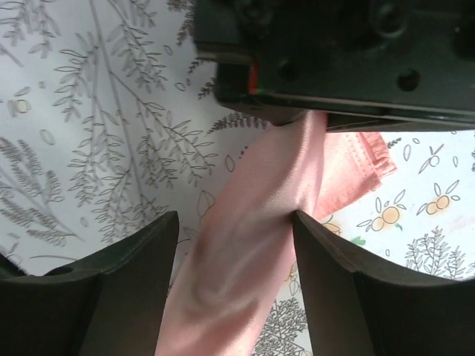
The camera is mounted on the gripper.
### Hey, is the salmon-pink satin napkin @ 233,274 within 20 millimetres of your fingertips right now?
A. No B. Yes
A

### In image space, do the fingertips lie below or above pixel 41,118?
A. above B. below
B

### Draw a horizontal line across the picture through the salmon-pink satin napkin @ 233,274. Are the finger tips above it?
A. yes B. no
A

